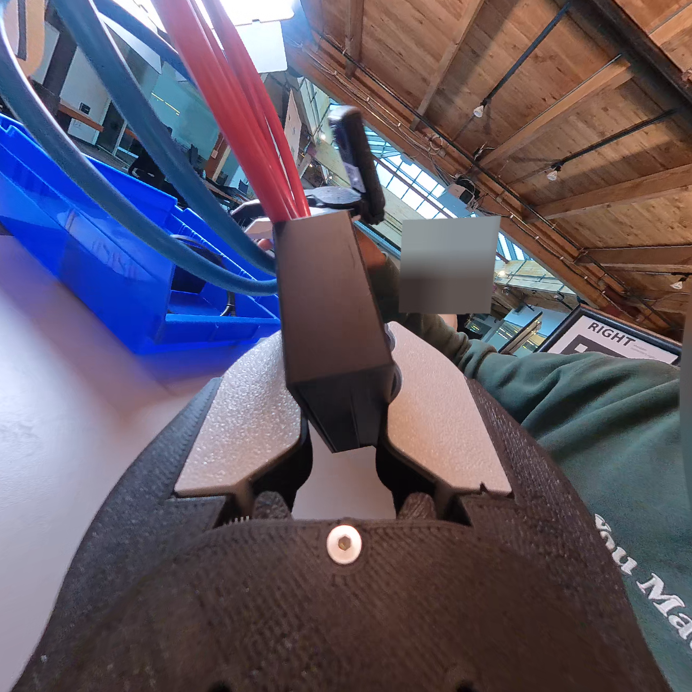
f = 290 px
If you stretched a string from point <94, 261> straight to point <372, 354>, how long would it be? Round it. 0.32 m
Point <642, 615> is how far from the camera? Round it. 0.19 m
Please report the distance between the lens and point <451, 347>. Round it. 0.48 m
I want to know how far point <209, 345> is from the camera. Round it. 0.33 m
Can you tell me which is farther away, point <372, 354> or point <94, 261>? Point <94, 261>
How much is the distance from point <451, 347> to point <0, 579>? Round it. 0.49 m
